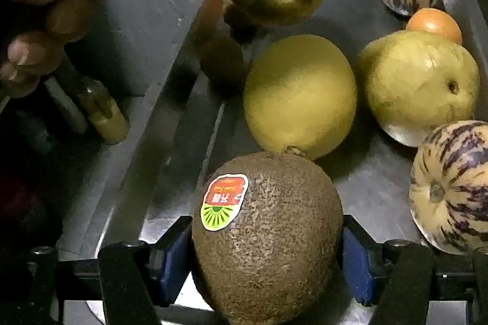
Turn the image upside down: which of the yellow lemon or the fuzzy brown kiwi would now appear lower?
The yellow lemon.

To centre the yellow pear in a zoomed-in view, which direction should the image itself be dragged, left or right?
Left.

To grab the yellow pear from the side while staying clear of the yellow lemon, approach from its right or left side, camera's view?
Right.

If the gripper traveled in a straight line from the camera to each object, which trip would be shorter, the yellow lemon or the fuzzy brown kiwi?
The fuzzy brown kiwi.

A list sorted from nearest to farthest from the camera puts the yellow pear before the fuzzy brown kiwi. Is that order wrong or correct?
Wrong.

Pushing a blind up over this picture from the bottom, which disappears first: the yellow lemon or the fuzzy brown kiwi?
The fuzzy brown kiwi.

